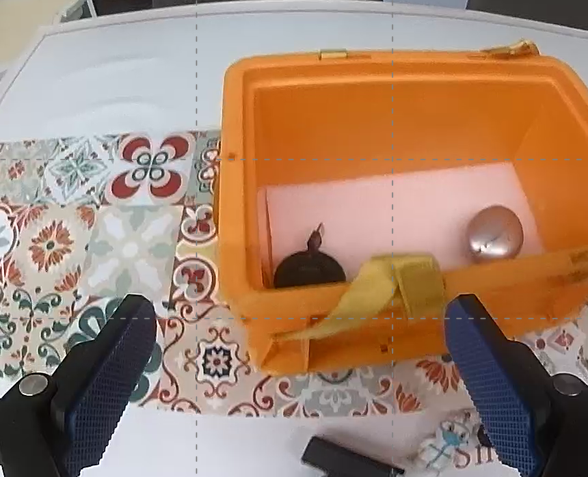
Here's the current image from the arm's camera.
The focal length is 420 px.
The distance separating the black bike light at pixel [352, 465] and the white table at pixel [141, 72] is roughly 52 cm.
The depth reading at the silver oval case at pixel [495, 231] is 33 cm.
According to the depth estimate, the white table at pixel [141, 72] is 51 cm from the camera.
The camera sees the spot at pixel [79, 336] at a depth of 33 cm.
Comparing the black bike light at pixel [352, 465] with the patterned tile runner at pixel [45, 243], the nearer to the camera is the black bike light.
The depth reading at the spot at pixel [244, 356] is 32 cm.
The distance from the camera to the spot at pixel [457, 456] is 28 cm.
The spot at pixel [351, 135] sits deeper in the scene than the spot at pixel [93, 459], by 26 cm.
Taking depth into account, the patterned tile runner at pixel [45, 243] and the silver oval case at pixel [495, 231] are 43 cm apart.
